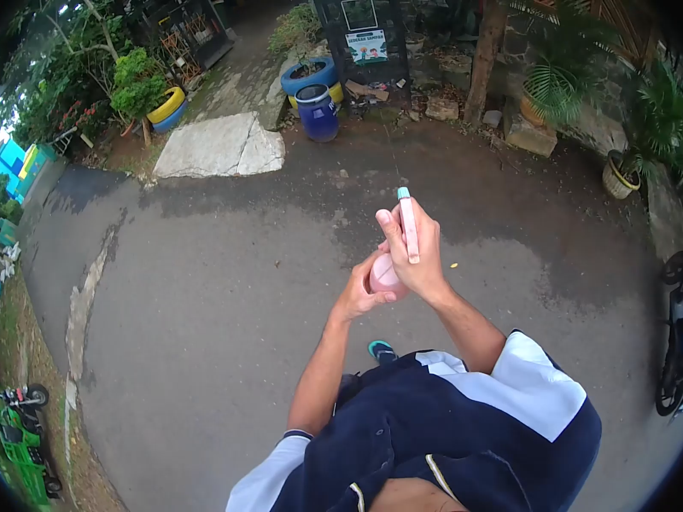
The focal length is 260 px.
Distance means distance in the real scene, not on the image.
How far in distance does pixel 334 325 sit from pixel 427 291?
8.13 inches

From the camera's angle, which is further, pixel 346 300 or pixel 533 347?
pixel 346 300

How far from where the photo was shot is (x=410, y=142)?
217.2 cm

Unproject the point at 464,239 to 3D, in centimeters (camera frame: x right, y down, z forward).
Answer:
(89.2, -11.6, 174.3)

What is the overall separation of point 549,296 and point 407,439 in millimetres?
1914

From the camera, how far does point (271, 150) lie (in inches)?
91.27

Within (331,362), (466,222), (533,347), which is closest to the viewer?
(533,347)

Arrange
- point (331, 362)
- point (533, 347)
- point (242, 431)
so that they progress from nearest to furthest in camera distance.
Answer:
point (533, 347), point (331, 362), point (242, 431)

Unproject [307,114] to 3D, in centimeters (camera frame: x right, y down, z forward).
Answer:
(-27.6, -117.7, 195.0)

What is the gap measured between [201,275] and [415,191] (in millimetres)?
1884

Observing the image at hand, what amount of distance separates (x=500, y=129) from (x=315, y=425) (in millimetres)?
2840

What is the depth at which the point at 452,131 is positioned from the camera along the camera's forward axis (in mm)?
2117

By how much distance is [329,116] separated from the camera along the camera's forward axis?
202.4 centimetres

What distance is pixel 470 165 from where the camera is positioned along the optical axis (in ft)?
6.523

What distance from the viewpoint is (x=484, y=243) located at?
171.6 cm

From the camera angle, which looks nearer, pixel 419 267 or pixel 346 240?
pixel 419 267

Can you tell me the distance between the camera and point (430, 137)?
2.157 metres

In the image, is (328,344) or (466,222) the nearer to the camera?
(328,344)

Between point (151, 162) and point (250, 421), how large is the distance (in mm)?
3560

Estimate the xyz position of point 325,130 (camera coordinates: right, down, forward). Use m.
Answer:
(-0.135, -1.109, 2.136)

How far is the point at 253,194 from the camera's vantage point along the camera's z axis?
2.188m

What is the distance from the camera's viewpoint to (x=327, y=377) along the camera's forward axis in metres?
0.459

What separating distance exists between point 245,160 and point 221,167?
0.297 m
